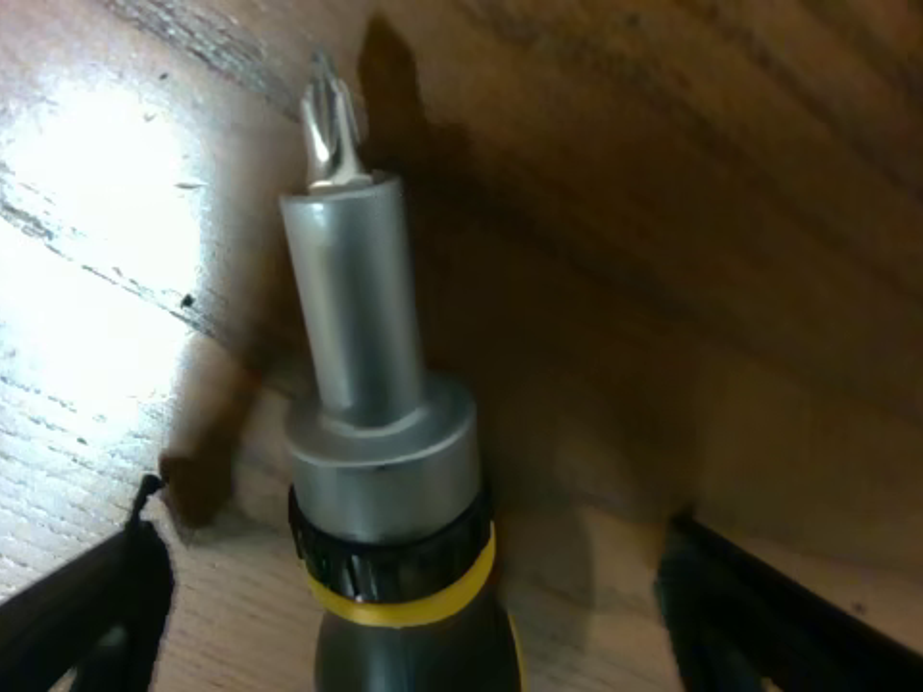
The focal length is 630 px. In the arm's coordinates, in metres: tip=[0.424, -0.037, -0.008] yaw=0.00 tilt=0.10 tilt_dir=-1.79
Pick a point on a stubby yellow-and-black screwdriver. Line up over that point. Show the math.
Stubby yellow-and-black screwdriver: at (391, 512)
Going straight down, the gripper lands at: (409, 547)
Error right in the image ≈ -0.002 m
Error up in the image ≈ 0.029 m
Image right, in the arm's axes = (cos(yaw), sin(yaw)) = (cos(0.00), sin(0.00)) = (1.000, 0.000)
Image up, in the arm's axes = (-sin(yaw), cos(yaw)) = (0.000, 1.000)
Move = error right * image right + error up * image up = -0.002 * (1.000, 0.000) + 0.029 * (0.000, 1.000) = (-0.002, 0.029) m
Target = tip + move = (0.424, -0.037) + (-0.002, 0.029) = (0.422, -0.008) m
Distance to move = sqrt((-0.002)^2 + 0.029^2) = 0.029 m
Lined up already (within 0.02 m)? 0.029 >= 0.02, so no
